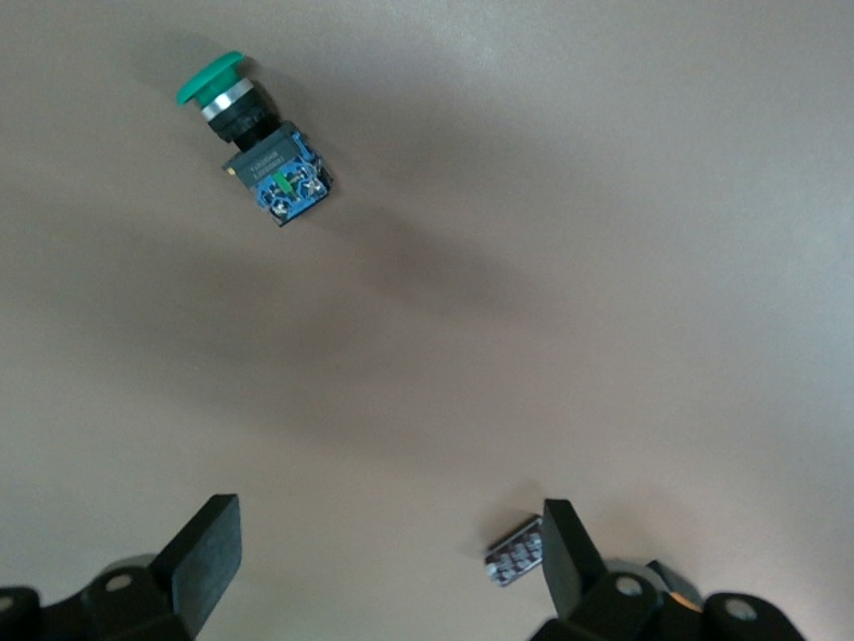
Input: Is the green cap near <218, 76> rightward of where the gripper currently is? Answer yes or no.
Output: No.
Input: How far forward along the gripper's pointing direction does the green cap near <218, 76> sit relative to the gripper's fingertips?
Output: Roughly 0.091 m.
